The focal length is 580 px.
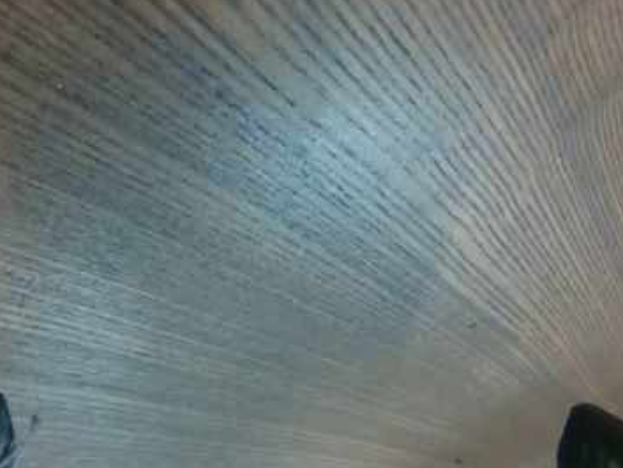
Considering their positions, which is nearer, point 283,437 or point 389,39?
point 389,39

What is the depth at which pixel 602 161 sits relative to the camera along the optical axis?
188mm

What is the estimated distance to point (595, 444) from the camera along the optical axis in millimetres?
88

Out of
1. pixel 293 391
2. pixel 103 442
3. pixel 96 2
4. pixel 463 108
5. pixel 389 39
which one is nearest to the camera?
pixel 96 2

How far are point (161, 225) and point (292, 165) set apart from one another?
0.102 ft

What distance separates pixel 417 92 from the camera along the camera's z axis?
0.423 feet

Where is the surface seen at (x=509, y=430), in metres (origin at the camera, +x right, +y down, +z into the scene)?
(0.118, 0.117, 0.347)

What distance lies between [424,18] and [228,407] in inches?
5.01

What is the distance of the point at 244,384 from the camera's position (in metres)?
0.176

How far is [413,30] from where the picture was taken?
4.61 inches

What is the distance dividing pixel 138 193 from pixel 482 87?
0.275 ft

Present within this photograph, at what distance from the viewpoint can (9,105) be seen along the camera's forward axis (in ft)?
0.293

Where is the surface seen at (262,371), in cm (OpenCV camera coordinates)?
(-1.5, 4.2, 17.6)

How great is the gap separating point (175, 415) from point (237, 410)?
0.023m

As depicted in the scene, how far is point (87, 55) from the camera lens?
0.295ft

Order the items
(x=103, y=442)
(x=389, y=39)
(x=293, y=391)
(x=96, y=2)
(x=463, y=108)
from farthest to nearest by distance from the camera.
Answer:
1. (x=293, y=391)
2. (x=103, y=442)
3. (x=463, y=108)
4. (x=389, y=39)
5. (x=96, y=2)

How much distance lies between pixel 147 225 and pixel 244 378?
7.3 cm

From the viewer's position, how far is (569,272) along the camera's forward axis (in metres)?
0.233

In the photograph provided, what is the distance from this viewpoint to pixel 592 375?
1.150 feet

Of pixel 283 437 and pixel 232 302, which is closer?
pixel 232 302

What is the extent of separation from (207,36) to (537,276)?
0.170 metres

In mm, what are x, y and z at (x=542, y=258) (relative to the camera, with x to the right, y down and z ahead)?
(85, 9, 214)
